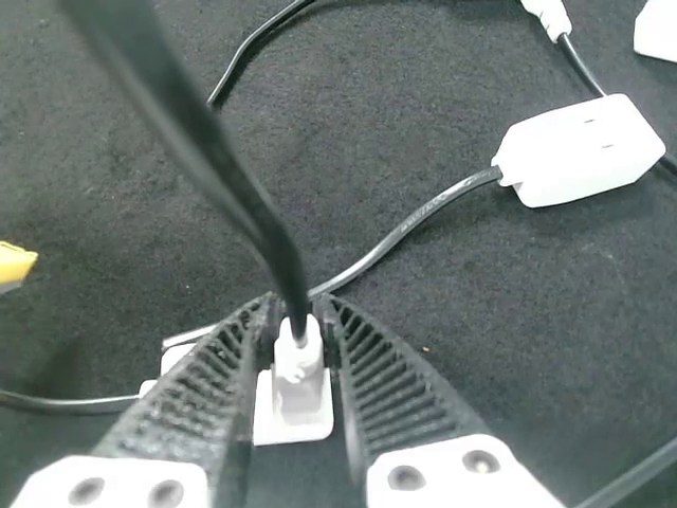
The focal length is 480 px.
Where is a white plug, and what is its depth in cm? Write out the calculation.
Position in the image: (574, 152)
Edges: (502, 173), (652, 129)
Apparent size = sqrt((652 - 502)**2 + (173 - 129)**2) = 156 px
True size ~ 5.4 cm
Depth = focal length * true size / apparent size = 480 * 5.4 / 156 = 16.6 cm
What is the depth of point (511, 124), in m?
0.194
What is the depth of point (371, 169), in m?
0.187
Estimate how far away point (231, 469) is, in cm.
8.3
